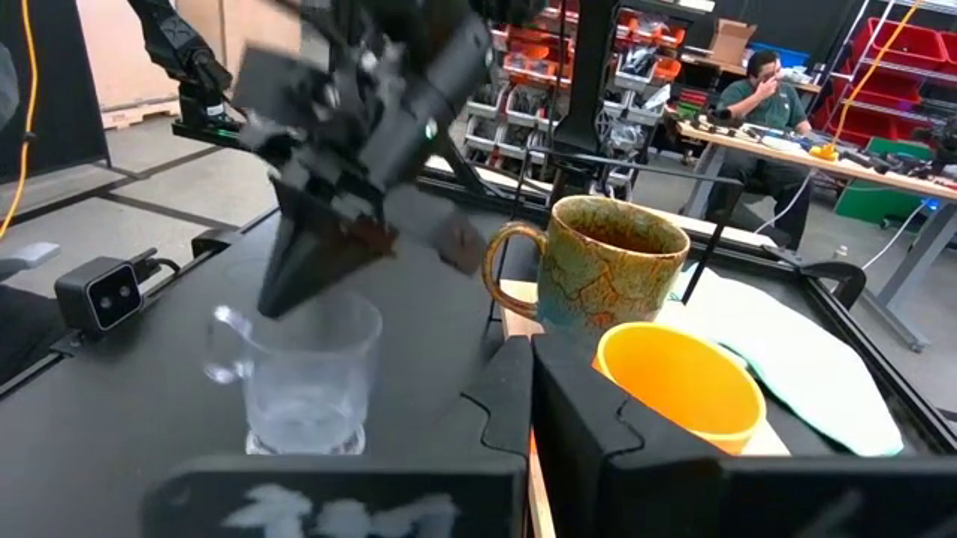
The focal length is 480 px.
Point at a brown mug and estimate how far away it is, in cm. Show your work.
Pixel: (606, 277)
Edge pixels: (505, 224), (663, 303)
Span in the image = sqrt((663 - 505)**2 + (303 - 224)**2) = 177 px
True span ~ 12.4 cm
Depth = focal length * true span / span in the image = 480 * 12.4 / 177 = 33.6 cm
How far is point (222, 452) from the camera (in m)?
0.314
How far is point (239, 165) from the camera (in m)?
2.863
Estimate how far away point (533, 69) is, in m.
2.289
